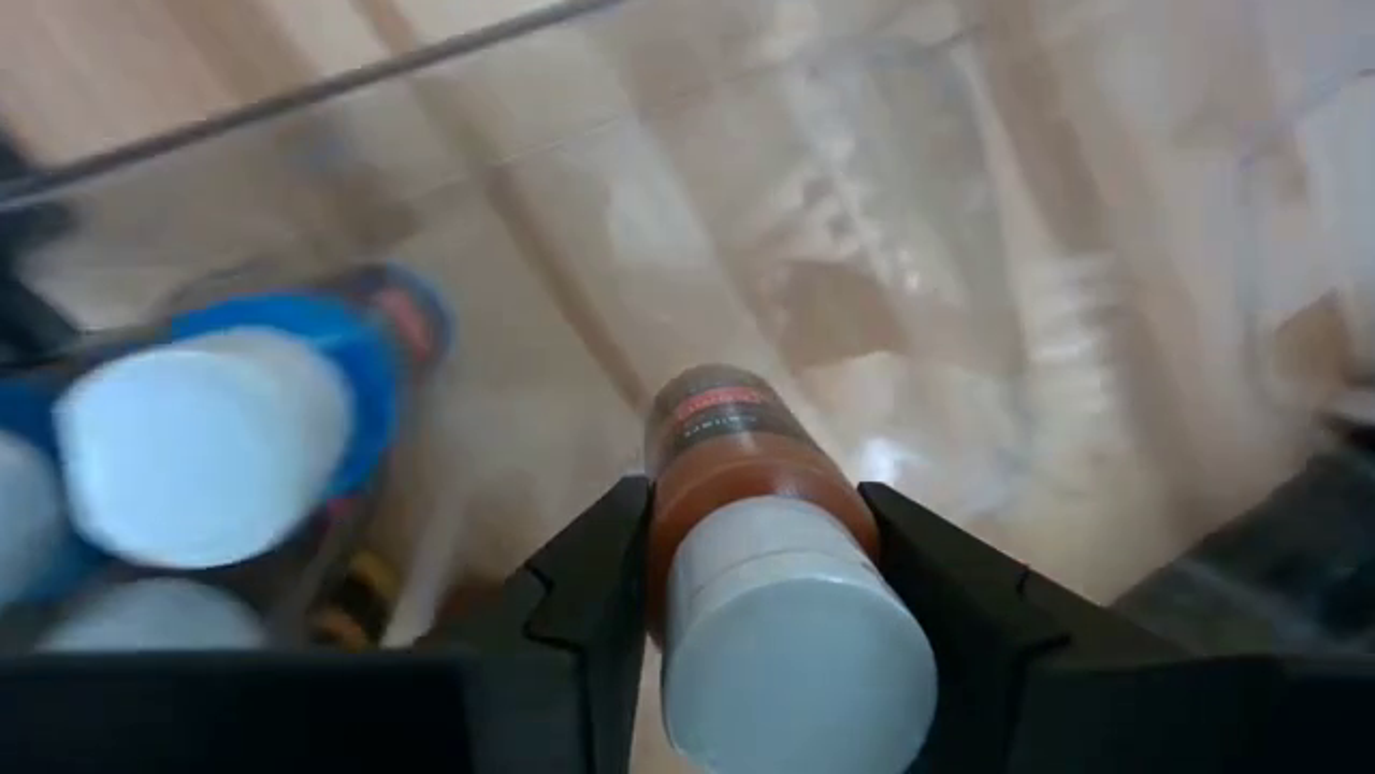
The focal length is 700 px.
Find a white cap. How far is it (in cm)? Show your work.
Position in the image: (800, 663)
Edge pixels: (669, 635), (922, 635)
Size in the image = 922 − 669 = 253 px
Physical size ≈ 2.4 cm
Distance from the camera = focal length × physical size ÷ size in the image = 700 × 2.4 ÷ 253 = 6.6 cm
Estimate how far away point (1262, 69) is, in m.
0.212
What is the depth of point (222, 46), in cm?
15.8
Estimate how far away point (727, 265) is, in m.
0.194
